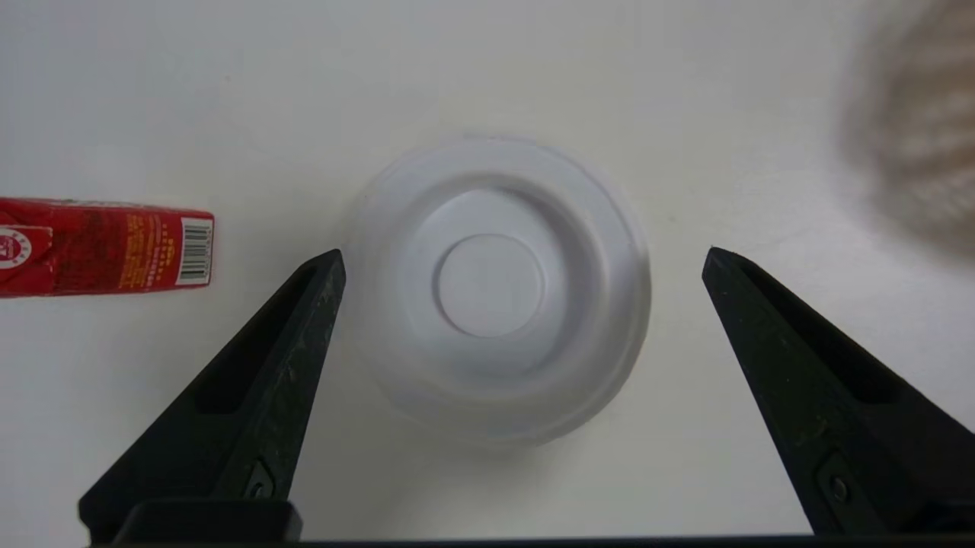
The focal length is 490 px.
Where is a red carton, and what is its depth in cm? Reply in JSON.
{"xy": [103, 245], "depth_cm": 16.6}
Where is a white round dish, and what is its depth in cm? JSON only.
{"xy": [491, 285], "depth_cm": 18.6}
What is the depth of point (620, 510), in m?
0.192
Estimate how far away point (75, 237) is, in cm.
15.5
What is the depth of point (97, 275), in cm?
16.6
